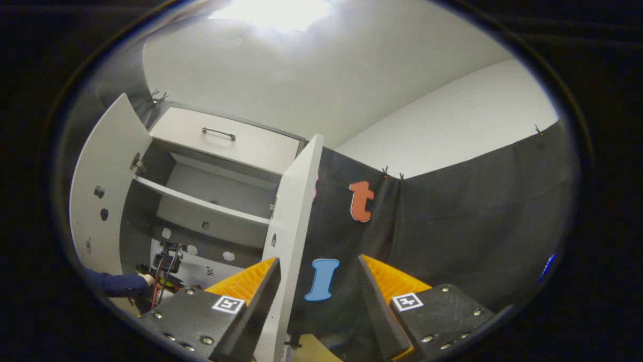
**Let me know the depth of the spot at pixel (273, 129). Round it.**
About 53 centimeters.

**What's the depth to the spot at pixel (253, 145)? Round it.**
About 48 centimeters.

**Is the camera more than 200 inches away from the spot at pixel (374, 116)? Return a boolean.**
False

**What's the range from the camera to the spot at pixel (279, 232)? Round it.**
About 29 centimeters.

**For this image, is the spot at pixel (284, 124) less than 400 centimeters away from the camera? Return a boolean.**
True

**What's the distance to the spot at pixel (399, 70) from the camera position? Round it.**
About 132 centimeters.

